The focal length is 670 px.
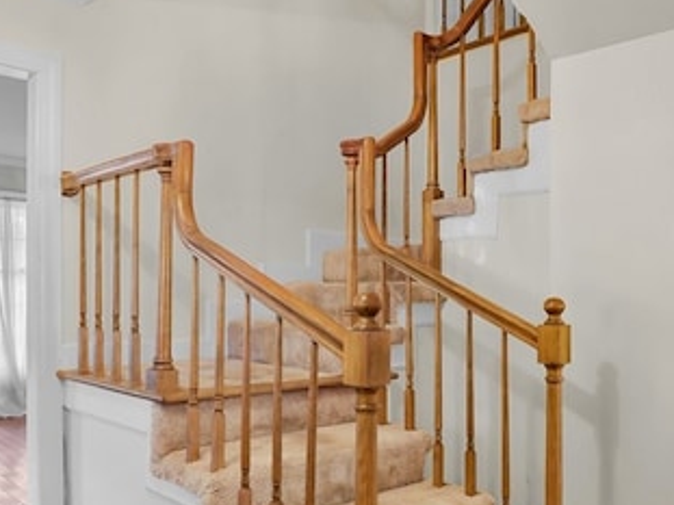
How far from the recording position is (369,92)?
4.47 metres

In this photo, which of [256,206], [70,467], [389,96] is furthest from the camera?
[389,96]

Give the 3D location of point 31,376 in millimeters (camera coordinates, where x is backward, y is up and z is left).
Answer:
(-3002, -544, 1303)

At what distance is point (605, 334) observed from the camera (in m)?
2.34

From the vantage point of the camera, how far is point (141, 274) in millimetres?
3302

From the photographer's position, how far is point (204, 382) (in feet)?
8.66

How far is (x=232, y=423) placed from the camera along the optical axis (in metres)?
2.49

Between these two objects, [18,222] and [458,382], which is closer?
[458,382]

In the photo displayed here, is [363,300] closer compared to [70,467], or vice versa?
[363,300]

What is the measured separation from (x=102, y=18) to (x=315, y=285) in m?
1.57

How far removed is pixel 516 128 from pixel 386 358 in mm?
2794

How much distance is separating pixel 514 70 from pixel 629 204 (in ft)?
5.96

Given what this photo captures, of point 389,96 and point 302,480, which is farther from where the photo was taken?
point 389,96

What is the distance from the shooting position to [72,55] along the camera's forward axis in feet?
10.4

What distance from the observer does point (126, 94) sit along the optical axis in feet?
10.9

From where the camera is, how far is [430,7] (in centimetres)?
479

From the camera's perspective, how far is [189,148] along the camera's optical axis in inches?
95.9

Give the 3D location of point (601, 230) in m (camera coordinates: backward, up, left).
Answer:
(-2.37, 0.08, -0.98)

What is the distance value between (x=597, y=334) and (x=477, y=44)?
6.32ft

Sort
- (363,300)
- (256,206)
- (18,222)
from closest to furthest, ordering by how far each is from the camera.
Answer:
(363,300) → (256,206) → (18,222)

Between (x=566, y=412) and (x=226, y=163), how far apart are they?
7.30 ft

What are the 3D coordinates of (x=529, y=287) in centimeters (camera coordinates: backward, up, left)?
(-275, -15, -82)

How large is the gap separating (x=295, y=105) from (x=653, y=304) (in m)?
2.50
